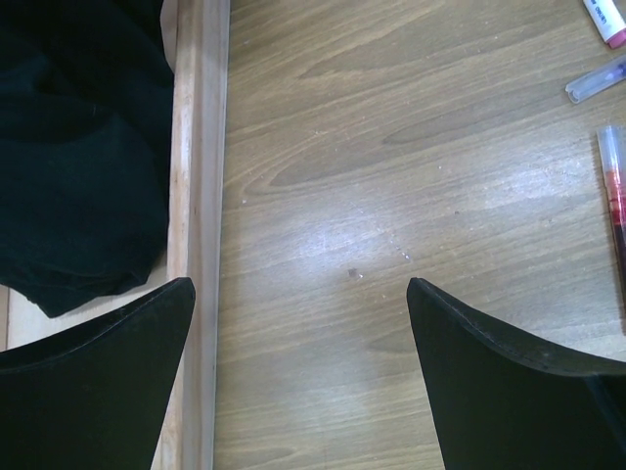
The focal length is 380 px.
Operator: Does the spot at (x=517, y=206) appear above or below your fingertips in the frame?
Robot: above
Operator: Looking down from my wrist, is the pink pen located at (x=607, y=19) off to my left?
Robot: nope
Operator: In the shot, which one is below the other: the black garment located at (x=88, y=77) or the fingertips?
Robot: the fingertips
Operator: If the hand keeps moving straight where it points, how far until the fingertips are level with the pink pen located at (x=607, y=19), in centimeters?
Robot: approximately 19.3 cm
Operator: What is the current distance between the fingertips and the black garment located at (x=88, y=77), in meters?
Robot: approximately 0.216 m
